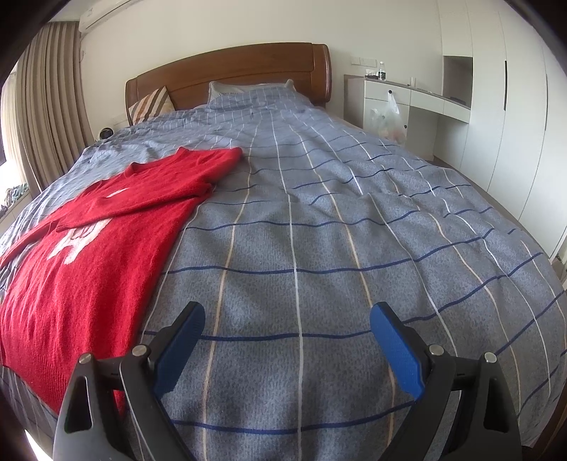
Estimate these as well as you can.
> Ranking pixel (408, 287) and pixel (355, 399) by distance from the camera, which comes out farther?
pixel (408, 287)
> Tell which is farther away: pixel (441, 227) or pixel (268, 302).
pixel (441, 227)
> How far from pixel (451, 320) is pixel (268, 302)?
12.3 centimeters
> What's the z-distance of pixel (451, 320) from the camera?
10.8 centimeters
> distance from pixel (408, 287) to pixel (355, 399)?
9.1 centimeters
> Where along the depth axis is pixel (265, 72), counting from the camera?
131.8 centimeters
> depth of pixel (314, 76)
136.7 centimeters
> Please compute the straight-line distance between pixel (314, 76) and pixel (441, 227).
179.6 centimeters
